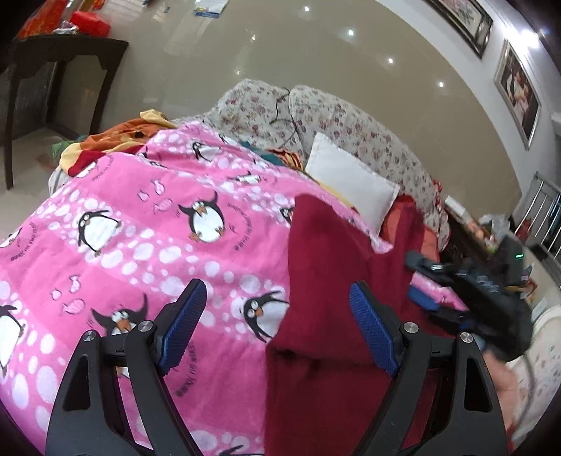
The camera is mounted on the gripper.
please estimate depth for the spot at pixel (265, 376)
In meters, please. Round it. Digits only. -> 0.14
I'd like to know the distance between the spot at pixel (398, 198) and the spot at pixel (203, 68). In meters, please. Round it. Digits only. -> 1.19
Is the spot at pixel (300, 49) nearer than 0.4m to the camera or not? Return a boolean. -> false
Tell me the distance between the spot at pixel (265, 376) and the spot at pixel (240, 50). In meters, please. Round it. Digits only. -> 1.26
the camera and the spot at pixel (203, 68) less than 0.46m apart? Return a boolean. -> false
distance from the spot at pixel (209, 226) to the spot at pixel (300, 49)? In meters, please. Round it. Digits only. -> 1.12
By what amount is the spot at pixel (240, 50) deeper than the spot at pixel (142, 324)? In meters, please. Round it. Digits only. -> 0.76
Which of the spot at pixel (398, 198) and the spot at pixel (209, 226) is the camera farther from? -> spot at pixel (398, 198)
